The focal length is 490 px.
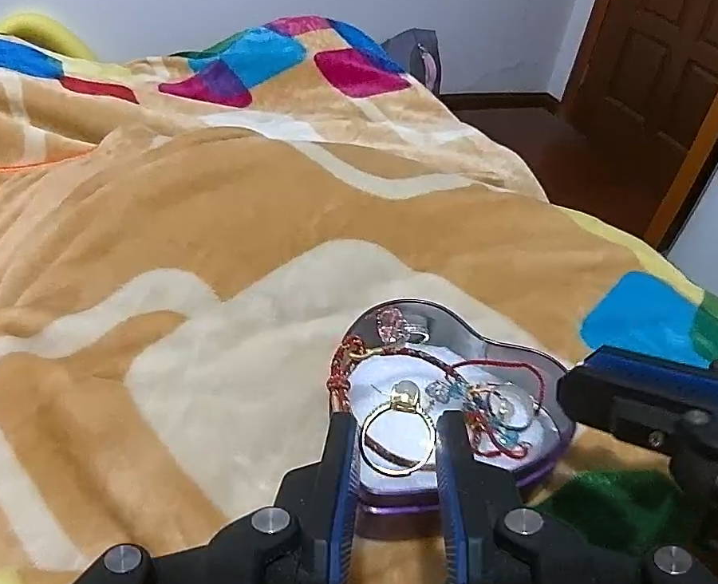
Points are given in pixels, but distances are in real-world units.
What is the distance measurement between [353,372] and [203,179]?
156 mm

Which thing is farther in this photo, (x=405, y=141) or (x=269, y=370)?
(x=405, y=141)

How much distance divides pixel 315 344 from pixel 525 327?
108 mm

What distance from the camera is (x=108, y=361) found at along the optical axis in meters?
0.201

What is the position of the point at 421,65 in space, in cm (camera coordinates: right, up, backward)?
(17.4, 66.7, -132.9)

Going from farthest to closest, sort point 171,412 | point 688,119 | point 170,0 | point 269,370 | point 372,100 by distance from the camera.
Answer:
point 688,119, point 170,0, point 372,100, point 269,370, point 171,412

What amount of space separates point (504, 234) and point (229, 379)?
19.1 cm

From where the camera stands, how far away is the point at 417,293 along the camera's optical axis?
0.255 meters

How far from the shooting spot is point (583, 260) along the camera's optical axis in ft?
0.929

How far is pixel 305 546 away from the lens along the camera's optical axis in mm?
76

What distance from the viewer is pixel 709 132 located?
887 millimetres

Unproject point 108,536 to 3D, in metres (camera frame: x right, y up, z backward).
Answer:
(-0.091, -0.085, -0.142)

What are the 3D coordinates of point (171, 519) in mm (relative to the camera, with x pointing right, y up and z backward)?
(-71, -83, -158)

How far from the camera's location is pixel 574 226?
1.040 feet

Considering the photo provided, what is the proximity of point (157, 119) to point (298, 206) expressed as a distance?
0.856 ft

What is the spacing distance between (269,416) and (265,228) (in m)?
0.107

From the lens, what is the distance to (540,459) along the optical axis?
156 millimetres

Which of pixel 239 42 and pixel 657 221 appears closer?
pixel 239 42

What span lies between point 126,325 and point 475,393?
161mm

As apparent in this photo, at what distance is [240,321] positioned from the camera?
0.230 m

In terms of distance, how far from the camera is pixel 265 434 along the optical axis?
190mm

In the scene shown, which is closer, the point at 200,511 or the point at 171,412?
the point at 200,511

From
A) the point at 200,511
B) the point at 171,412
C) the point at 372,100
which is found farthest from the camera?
the point at 372,100
